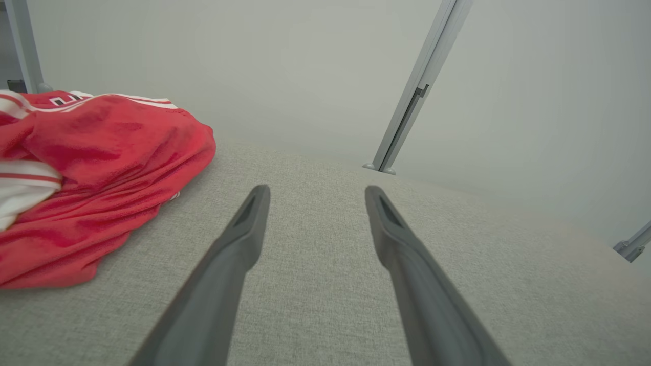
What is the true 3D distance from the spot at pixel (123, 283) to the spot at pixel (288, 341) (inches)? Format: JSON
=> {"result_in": 5.1}
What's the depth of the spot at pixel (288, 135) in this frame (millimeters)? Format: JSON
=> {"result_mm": 727}
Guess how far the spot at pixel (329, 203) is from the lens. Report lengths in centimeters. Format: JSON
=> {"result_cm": 32.9}
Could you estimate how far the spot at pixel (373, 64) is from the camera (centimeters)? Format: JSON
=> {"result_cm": 62.0}
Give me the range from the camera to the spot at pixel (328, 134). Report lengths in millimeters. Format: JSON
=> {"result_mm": 723}
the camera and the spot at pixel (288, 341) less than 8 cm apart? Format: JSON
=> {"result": false}
